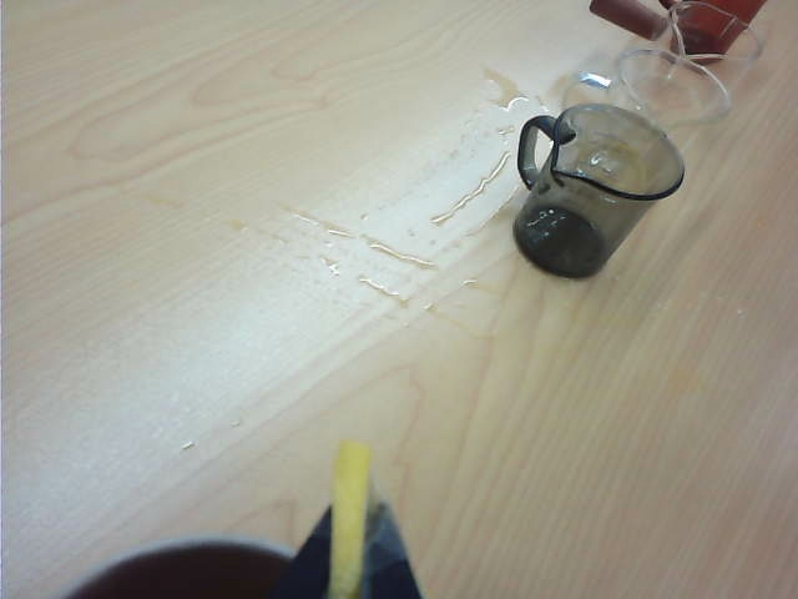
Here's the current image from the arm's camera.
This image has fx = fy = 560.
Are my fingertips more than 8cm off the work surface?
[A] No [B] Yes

[B]

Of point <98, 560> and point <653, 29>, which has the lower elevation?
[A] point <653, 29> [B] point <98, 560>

[B]

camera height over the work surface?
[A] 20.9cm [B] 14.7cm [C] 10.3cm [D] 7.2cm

[A]

